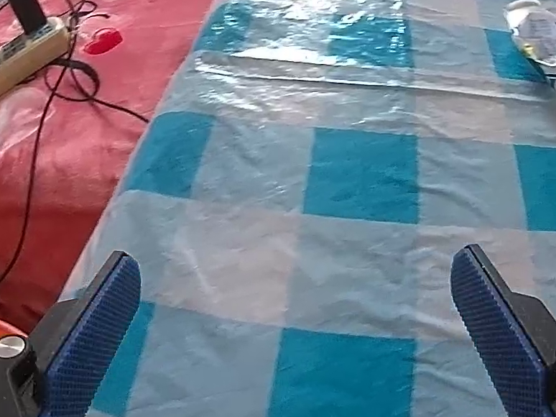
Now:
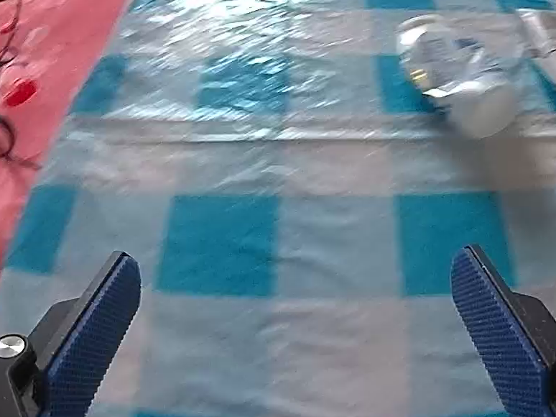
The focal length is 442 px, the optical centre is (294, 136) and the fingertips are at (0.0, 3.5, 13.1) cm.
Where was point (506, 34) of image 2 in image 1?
out of view
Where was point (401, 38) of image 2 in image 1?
[507, 16]
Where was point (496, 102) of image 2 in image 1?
out of view
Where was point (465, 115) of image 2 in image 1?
out of view
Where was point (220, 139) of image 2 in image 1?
[358, 82]
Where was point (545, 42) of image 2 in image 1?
out of view
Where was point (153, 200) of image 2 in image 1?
[295, 132]
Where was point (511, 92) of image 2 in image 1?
out of view
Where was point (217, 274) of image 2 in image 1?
[364, 200]
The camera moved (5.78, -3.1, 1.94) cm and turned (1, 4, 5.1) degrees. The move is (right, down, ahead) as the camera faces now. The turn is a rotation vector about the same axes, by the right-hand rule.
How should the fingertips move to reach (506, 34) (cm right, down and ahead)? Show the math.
Match in image 1: out of view, so can't triangulate
Depth ~ 30.3 cm
Right of the camera ~ 16.1 cm
Down from the camera ~ -7.8 cm
Offset = (right, down, depth) - fingertips = (16.1, -7.8, 30.3) - (0.0, 3.5, 13.1) = (16.1, -11.3, 17.2) cm
Would closing now pinch that exact spot? no
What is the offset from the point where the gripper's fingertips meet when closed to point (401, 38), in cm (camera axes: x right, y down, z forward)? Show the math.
Match in image 1: (507, 16)
Lens distortion: too large to triangulate
Depth ~ 27.2 cm
Right of the camera ~ 6.9 cm
Down from the camera ~ -6.2 cm
Offset = (right, down, depth) - fingertips = (6.9, -6.2, 27.2) - (0.0, 3.5, 13.1) = (6.9, -9.7, 14.1) cm
Would closing now pinch that exact spot? no
